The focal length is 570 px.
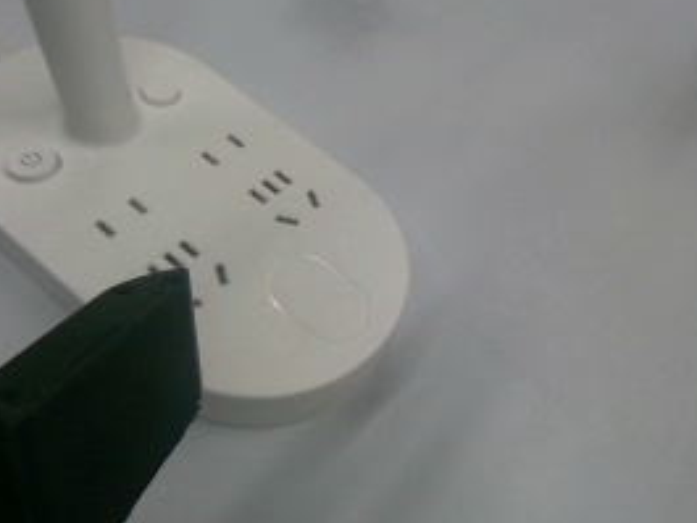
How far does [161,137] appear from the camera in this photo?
0.21 m

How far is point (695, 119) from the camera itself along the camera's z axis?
31.8cm

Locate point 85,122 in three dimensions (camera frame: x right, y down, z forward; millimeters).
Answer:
(-87, -47, 200)

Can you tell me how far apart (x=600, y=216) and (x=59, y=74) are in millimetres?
231

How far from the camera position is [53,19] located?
0.551 feet

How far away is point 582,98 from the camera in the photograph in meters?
0.31

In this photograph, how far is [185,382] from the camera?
9.0cm

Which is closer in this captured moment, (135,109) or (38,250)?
(38,250)

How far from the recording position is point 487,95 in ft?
0.99

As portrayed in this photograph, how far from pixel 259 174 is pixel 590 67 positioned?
9.01 inches

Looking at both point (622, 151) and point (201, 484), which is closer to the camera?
point (201, 484)

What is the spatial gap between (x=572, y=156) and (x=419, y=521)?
19.6 centimetres

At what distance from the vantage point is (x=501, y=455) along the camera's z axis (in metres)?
0.20

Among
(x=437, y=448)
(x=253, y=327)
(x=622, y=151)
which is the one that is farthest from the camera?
(x=622, y=151)

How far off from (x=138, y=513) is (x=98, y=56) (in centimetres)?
14.0

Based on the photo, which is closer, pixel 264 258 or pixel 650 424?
pixel 264 258

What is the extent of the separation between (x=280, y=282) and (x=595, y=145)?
0.650 feet

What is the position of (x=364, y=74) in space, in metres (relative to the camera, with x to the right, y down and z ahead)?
(0.009, -0.097, 0.295)

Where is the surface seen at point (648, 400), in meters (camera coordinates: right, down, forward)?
(0.122, 0.057, 0.220)

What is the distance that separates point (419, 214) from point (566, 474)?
0.400ft

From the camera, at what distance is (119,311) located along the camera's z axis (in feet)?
0.26

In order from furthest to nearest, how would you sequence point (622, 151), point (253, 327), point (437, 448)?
point (622, 151) → point (437, 448) → point (253, 327)

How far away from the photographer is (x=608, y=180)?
0.28m
